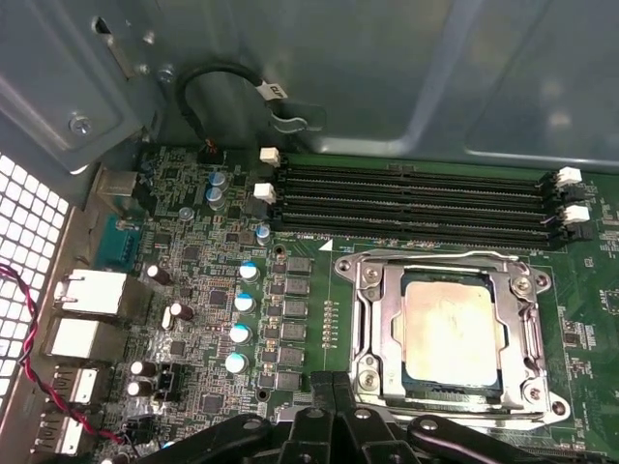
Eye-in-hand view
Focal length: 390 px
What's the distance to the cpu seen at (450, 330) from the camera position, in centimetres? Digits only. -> 16.6
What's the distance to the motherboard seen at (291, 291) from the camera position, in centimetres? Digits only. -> 17.4
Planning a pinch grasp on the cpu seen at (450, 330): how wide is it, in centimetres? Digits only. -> 4.6
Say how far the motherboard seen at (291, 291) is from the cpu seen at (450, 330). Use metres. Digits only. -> 0.071
